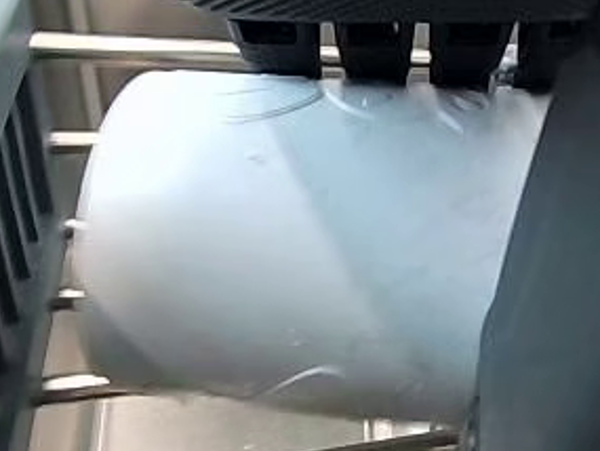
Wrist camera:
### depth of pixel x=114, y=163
10 centimeters.

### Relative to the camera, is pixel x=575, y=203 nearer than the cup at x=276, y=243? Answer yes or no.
Yes.

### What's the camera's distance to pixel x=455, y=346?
9 centimeters.

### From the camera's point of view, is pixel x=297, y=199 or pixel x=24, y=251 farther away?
Pixel x=24, y=251.

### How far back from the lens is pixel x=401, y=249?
9 centimeters.

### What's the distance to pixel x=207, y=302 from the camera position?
10 centimeters.

